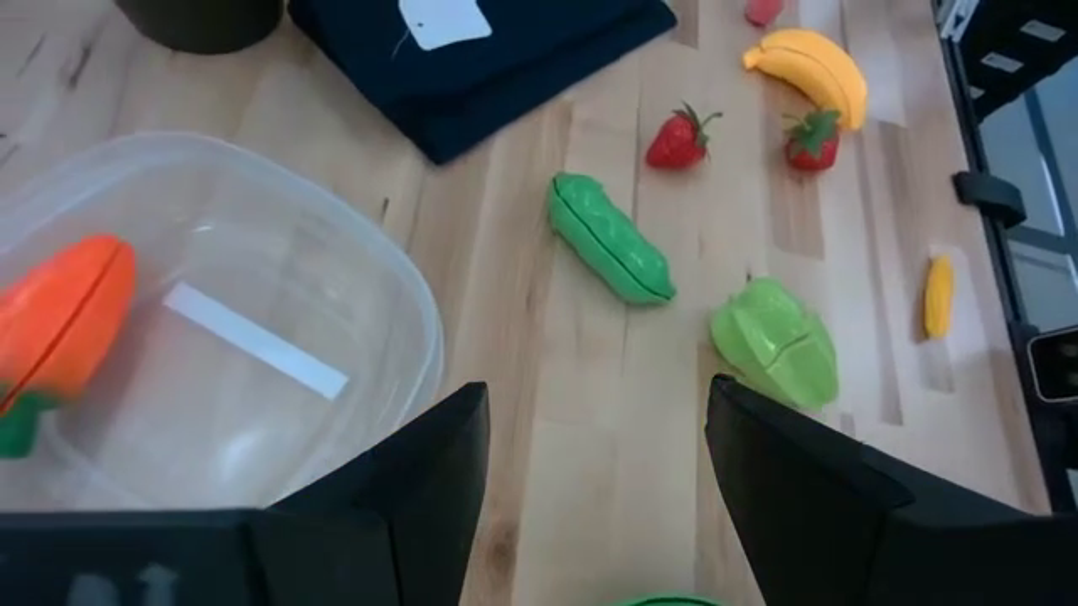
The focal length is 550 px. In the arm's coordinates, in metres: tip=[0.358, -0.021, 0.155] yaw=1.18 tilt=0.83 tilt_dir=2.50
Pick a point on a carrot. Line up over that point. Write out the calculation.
Carrot: at (66, 317)
Spot straight below the gripper: (478, 496)
Offset right in the picture ≈ -0.162 m
Offset up in the picture ≈ 0.053 m
Picture right, in the arm's axes = (cos(yaw), sin(yaw)) = (cos(1.18), sin(1.18)) = (0.381, 0.925)
Picture up, in the arm's axes = (-sin(yaw), cos(yaw)) = (-0.925, 0.381)
Move = offset right × picture right + offset up × picture up = -0.162 × (0.381, 0.925) + 0.053 × (-0.925, 0.381) = (-0.111, -0.130) m
New position = tip + move = (0.358, -0.021) + (-0.111, -0.130) = (0.247, -0.151) m
Distance to move = √((-0.111)² + (-0.130)²) = 0.171 m
Lined up before moving (within 0.02 m)? 0.171 ≥ 0.02, so no
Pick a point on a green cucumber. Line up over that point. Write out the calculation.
Green cucumber: at (610, 238)
Spot straight below the gripper: (478, 496)
Offset right in the picture ≈ 0.058 m
Offset up in the picture ≈ 0.128 m
Picture right, in the arm's axes = (cos(yaw), sin(yaw)) = (cos(1.18), sin(1.18)) = (0.381, 0.925)
Picture up, in the arm's axes = (-sin(yaw), cos(yaw)) = (-0.925, 0.381)
Move = offset right × picture right + offset up × picture up = 0.058 × (0.381, 0.925) + 0.128 × (-0.925, 0.381) = (-0.096, 0.102) m
New position = tip + move = (0.358, -0.021) + (-0.096, 0.102) = (0.262, 0.081) m
Distance to move = √((-0.096)² + 0.102²) = 0.140 m
Lined up before moving (within 0.02 m)? 0.140 ≥ 0.02, so no
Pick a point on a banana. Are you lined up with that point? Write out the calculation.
Banana: at (809, 73)
Spot straight below the gripper: (478, 496)
Offset right in the picture ≈ 0.214 m
Offset up in the picture ≈ 0.286 m
Picture right, in the arm's axes = (cos(yaw), sin(yaw)) = (cos(1.18), sin(1.18)) = (0.381, 0.925)
Picture up, in the arm's axes = (-sin(yaw), cos(yaw)) = (-0.925, 0.381)
Move = offset right × picture right + offset up × picture up = 0.214 × (0.381, 0.925) + 0.286 × (-0.925, 0.381) = (-0.183, 0.307) m
New position = tip + move = (0.358, -0.021) + (-0.183, 0.307) = (0.175, 0.286) m
Distance to move = √((-0.183)² + 0.307²) = 0.357 m
Lined up (within 0.02 m)? 0.357 ≥ 0.02, so no
